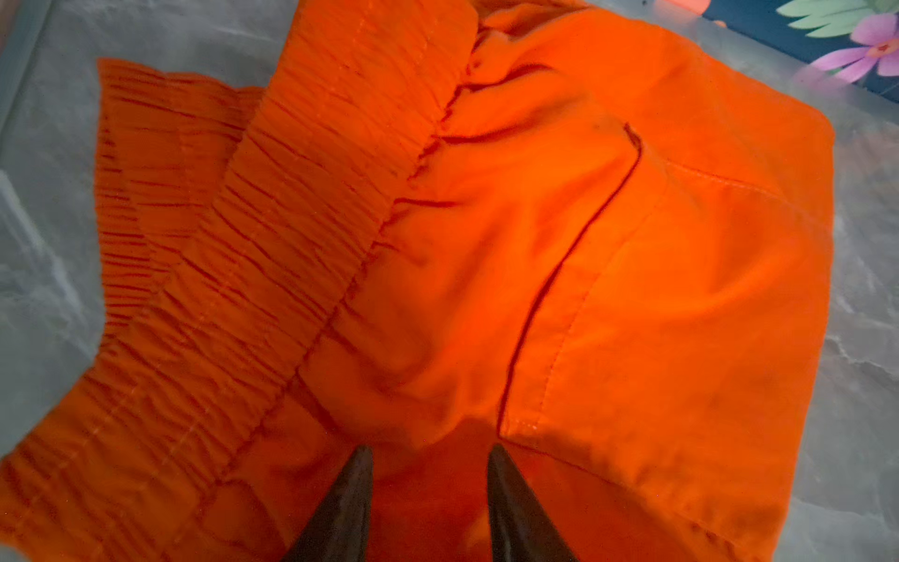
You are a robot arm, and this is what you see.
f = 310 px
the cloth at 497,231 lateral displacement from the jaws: Right by 3 cm.
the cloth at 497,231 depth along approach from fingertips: 5 cm.
